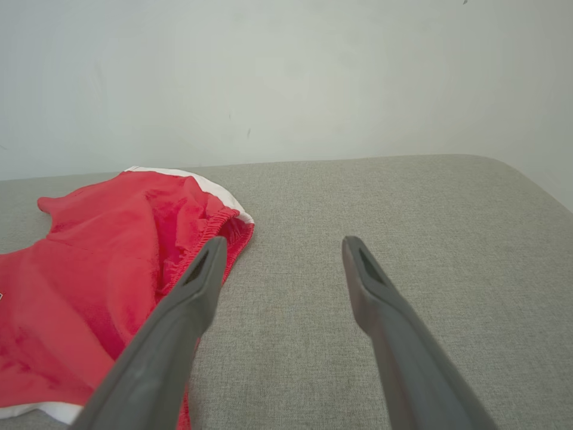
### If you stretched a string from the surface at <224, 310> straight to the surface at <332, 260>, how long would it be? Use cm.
10.2 centimeters

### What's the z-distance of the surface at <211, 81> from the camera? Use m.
0.533 meters

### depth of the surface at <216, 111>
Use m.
0.565 meters

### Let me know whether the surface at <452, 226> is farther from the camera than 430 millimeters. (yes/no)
no

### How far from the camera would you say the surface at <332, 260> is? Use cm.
26.4 centimeters

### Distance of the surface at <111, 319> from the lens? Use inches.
7.8 inches

